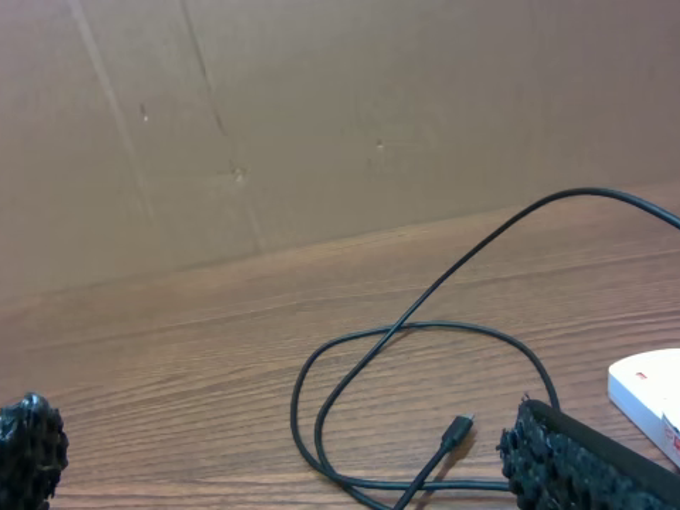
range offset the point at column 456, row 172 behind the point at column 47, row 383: 0.132 m.
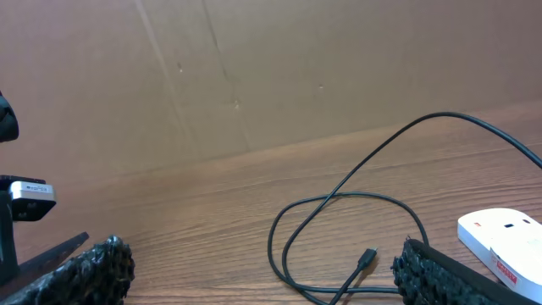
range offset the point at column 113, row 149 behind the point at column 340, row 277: 0.433 m.
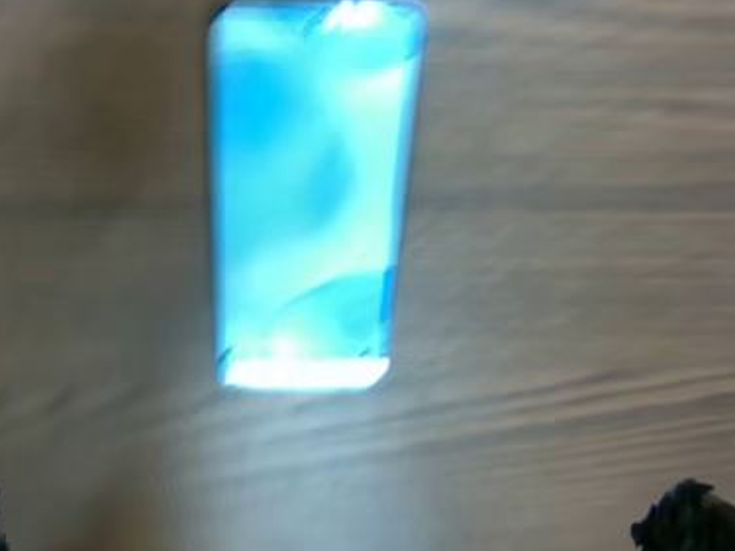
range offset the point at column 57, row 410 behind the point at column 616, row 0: 0.040 m.
